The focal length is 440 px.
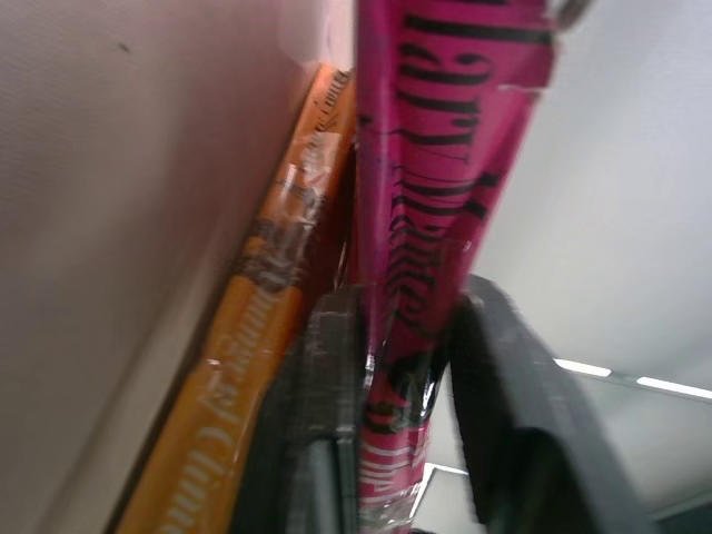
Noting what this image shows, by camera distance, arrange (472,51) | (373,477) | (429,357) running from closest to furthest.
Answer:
(472,51)
(429,357)
(373,477)

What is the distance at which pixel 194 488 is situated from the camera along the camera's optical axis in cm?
8.5

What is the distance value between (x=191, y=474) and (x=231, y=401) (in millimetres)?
16

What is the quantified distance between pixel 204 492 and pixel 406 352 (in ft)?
0.158

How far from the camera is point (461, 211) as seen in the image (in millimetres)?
66

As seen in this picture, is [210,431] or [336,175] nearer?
[210,431]

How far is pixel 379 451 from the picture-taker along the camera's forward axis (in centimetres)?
10.2

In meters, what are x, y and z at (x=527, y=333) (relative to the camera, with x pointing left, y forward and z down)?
(-0.028, 0.071, 0.011)

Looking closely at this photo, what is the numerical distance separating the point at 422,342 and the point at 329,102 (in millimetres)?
87

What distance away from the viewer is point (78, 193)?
69 millimetres

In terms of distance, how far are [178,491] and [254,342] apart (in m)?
0.033

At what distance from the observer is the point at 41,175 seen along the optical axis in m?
0.062

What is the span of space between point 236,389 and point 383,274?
0.044 m

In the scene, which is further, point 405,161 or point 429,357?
point 429,357

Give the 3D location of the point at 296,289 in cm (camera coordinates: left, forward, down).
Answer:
(1.5, 10.8, 0.5)

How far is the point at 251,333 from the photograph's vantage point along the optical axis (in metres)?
0.099

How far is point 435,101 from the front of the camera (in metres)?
0.057

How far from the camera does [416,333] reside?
8.0 centimetres

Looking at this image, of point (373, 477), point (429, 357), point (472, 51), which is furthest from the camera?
point (373, 477)

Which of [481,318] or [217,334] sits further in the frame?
[217,334]

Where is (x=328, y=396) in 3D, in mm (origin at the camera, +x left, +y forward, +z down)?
(4, 63, 18)

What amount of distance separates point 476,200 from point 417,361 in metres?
0.034

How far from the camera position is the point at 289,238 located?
11.3 cm
